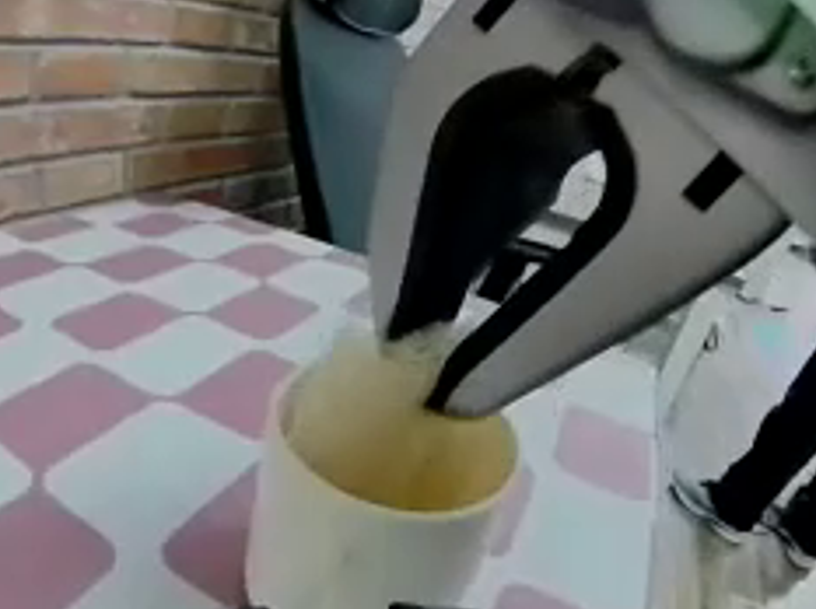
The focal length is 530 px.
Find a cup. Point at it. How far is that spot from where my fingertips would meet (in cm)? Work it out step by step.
Where the fingertips would meet: pixel (372, 596), depth: about 11.0 cm
Cup: pixel (327, 558), depth: about 14.5 cm
Ahead = object depth - fingertip depth = 14.5 - 11.0 = 3.5 cm
Right of the fingertips: about -1.0 cm
Down from the fingertips: about 0.5 cm
Distance = sqrt(ahead^2 + right^2 + down^2) = sqrt(3.5^2 + (-1.0)^2 + 0.5^2) = 3.7 cm
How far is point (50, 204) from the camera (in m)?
0.538
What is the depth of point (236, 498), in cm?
25.1
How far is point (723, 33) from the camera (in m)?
0.074
